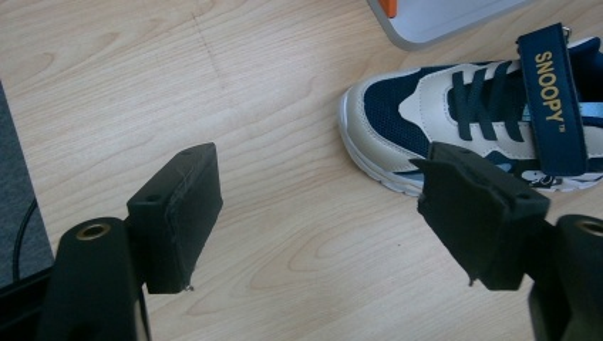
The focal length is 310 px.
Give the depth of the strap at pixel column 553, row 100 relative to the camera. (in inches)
Its depth is about 6.5 inches.
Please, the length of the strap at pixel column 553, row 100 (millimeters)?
It comes to about 83 millimeters.
